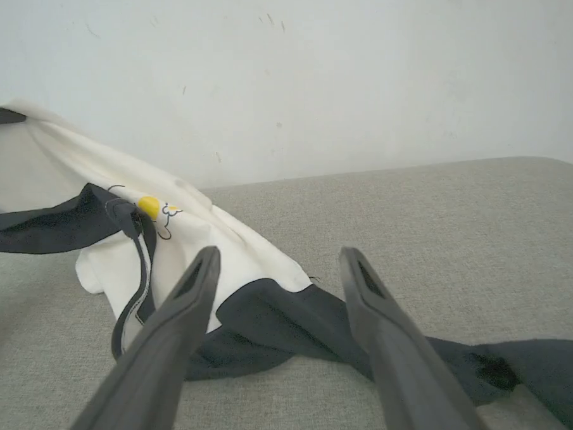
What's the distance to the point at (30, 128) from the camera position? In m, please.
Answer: Seen from the camera, the point at (30, 128) lies at a depth of 0.279 metres.
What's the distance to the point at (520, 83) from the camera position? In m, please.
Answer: Seen from the camera, the point at (520, 83) lies at a depth of 0.529 metres.
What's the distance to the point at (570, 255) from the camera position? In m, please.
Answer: Seen from the camera, the point at (570, 255) lies at a depth of 0.274 metres.
